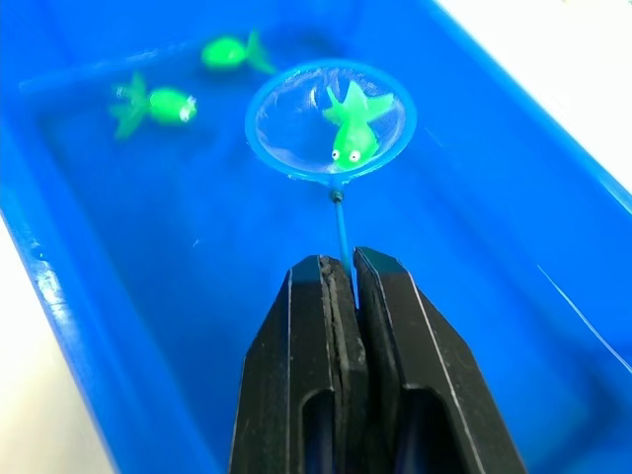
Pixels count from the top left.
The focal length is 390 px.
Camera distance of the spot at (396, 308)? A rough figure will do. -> ~7 cm
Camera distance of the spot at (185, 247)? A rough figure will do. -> ~18 cm
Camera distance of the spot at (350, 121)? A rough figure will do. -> ~17 cm
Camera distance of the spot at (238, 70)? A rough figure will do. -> ~22 cm
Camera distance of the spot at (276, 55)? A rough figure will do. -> ~23 cm
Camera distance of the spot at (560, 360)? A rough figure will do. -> ~18 cm
